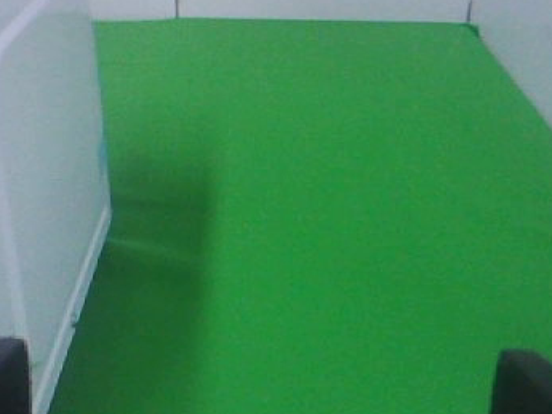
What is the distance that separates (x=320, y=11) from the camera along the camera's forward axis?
936 mm

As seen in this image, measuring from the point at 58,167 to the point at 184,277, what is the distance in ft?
0.478

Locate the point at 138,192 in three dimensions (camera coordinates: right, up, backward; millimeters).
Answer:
(-106, 11, -617)

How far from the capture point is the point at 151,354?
466 mm

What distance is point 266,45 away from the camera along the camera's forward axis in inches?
35.71

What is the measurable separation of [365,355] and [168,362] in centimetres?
11.4

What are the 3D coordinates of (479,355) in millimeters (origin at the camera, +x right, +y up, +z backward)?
(117, -86, -467)

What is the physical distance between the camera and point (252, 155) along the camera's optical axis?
2.211 ft

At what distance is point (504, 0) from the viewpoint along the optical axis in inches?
33.02

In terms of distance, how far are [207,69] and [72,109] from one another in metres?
0.417

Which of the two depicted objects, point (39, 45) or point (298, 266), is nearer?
point (39, 45)

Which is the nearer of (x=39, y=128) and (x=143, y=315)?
(x=39, y=128)

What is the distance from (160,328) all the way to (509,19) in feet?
1.743

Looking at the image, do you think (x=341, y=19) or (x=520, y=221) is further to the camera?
(x=341, y=19)

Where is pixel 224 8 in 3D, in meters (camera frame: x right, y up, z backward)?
(-0.060, 0.231, -0.925)

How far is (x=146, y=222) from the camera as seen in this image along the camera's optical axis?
1.906ft

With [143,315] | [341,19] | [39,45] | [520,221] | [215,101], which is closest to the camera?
[39,45]

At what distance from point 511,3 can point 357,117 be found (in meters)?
0.223

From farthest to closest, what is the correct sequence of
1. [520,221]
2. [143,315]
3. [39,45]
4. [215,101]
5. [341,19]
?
1. [341,19]
2. [215,101]
3. [520,221]
4. [143,315]
5. [39,45]

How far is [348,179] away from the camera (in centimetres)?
64.3

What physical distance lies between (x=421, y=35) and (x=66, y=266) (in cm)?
62.8

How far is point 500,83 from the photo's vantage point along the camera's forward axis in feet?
2.707

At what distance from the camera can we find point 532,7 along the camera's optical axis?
2.528 feet
